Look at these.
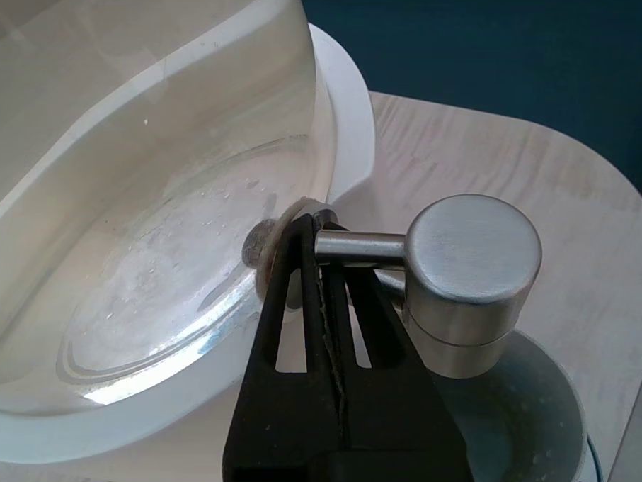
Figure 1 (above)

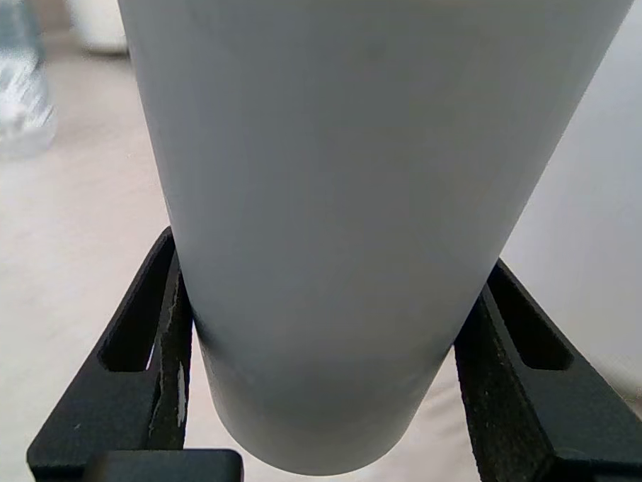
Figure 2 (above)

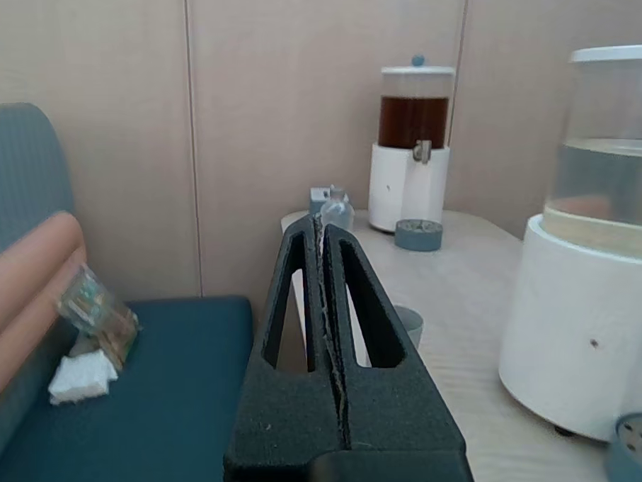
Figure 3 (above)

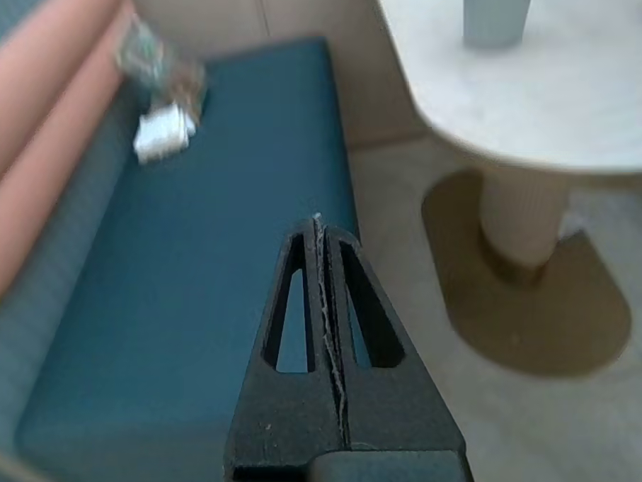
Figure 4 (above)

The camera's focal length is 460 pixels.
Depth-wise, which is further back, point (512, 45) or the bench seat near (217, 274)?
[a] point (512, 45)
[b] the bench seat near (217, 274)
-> b
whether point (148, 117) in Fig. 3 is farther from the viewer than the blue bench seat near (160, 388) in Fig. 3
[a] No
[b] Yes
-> b
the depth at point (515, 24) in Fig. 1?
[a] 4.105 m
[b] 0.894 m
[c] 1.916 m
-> b
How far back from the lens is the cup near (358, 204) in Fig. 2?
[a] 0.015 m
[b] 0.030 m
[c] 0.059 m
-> c
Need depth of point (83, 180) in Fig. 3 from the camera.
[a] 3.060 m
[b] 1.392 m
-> b
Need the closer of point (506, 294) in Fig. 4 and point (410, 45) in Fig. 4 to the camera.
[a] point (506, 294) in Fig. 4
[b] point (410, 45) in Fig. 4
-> b
